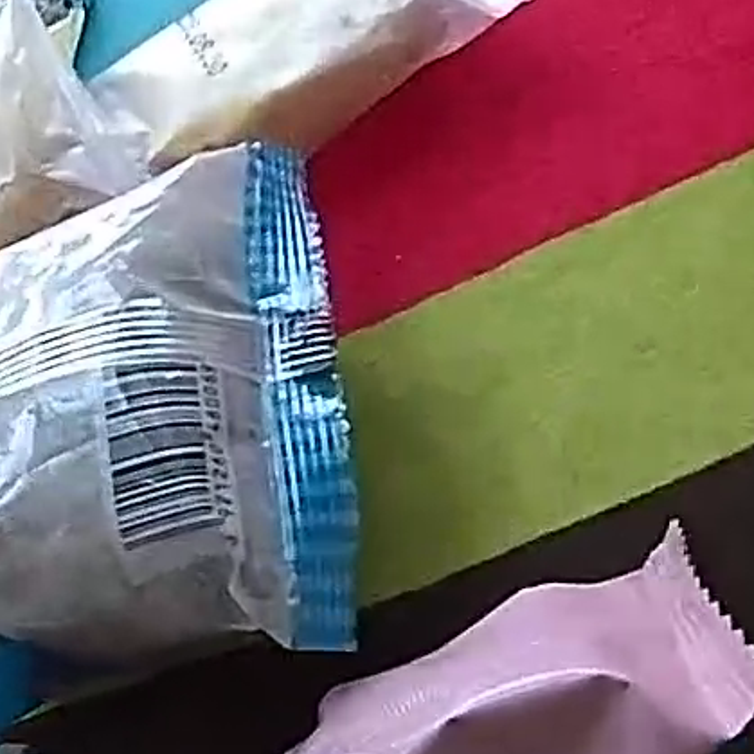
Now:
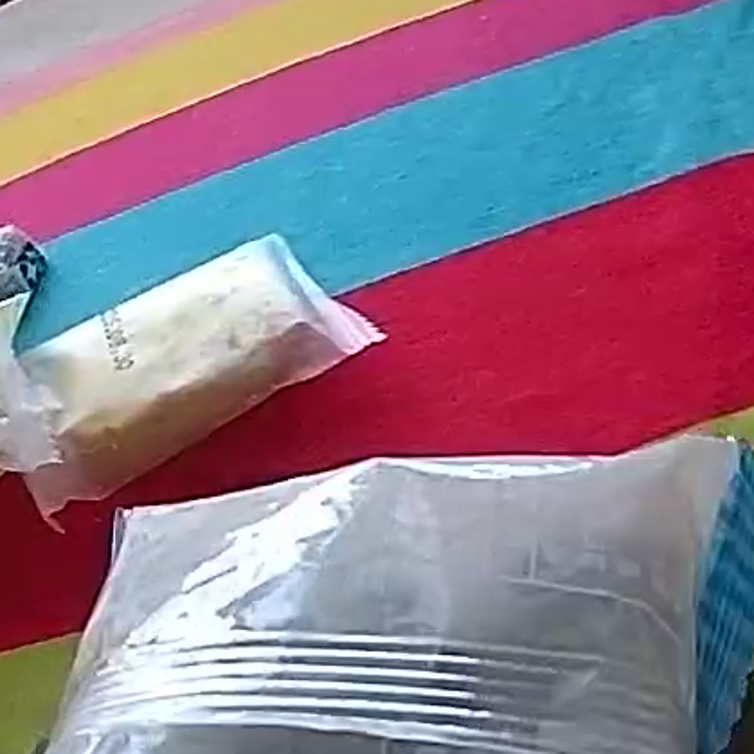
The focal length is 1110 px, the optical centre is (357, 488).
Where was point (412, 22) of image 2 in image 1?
out of view
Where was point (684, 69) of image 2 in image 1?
out of view
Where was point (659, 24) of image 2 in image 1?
out of view
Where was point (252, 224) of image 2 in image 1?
out of view
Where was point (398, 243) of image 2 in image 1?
out of view
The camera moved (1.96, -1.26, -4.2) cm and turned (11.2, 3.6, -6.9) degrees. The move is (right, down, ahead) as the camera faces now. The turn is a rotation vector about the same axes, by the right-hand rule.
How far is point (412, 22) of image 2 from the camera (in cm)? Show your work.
Same point in image 1: out of view, so can't triangulate
Depth by eye ≈ 30.9 cm
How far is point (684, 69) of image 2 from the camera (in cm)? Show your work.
Same point in image 1: out of view, so can't triangulate
Depth by eye ≈ 25.7 cm
